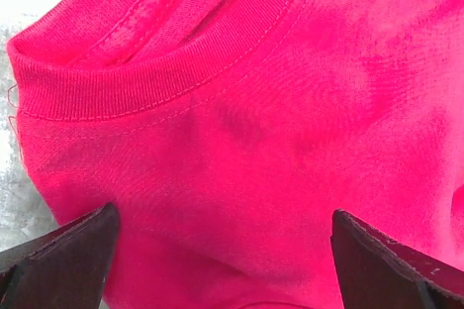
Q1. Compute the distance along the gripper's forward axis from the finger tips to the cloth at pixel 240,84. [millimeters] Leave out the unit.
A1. 38

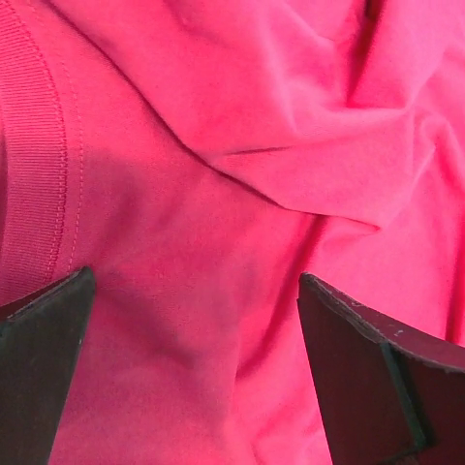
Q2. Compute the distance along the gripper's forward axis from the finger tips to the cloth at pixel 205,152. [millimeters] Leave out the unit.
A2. 34

